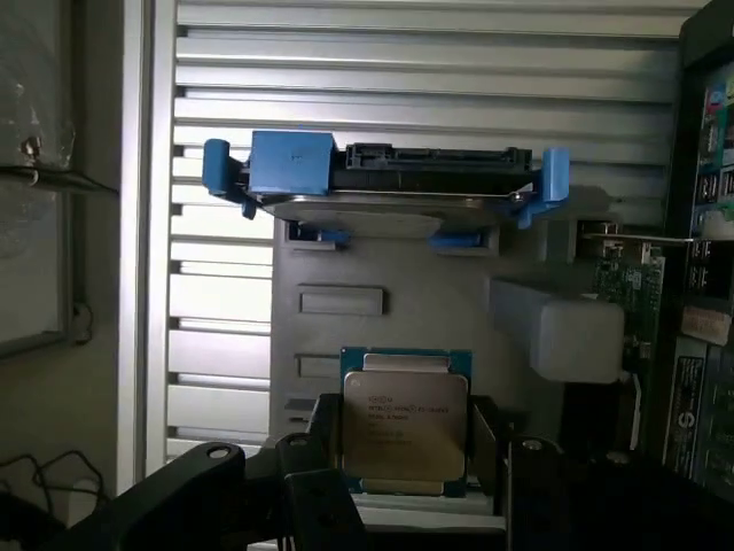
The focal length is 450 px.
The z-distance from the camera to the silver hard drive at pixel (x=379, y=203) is 6.2 in.
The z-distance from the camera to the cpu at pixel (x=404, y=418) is 5.4 in.
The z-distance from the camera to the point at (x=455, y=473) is 5.4 in.
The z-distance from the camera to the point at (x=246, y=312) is 12.4 in.
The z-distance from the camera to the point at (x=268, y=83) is 12.0 in.
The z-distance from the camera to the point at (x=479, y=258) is 11.6 in.
